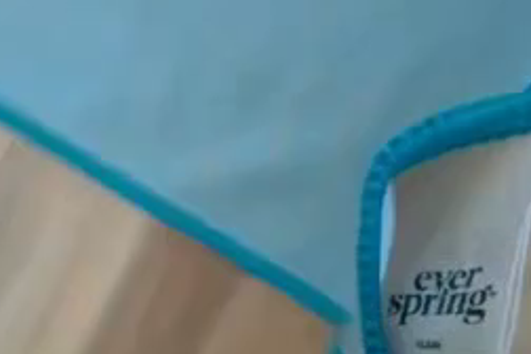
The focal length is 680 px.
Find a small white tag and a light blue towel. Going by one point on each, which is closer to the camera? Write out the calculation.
Small white tag: pixel (468, 192), depth ≈ 10.8 cm
Light blue towel: pixel (245, 45), depth ≈ 21.5 cm
Compare the depths: 10.8 < 21.5
Answer: small white tag
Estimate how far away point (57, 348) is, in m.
0.234
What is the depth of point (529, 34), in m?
0.218
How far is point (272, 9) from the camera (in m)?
0.213
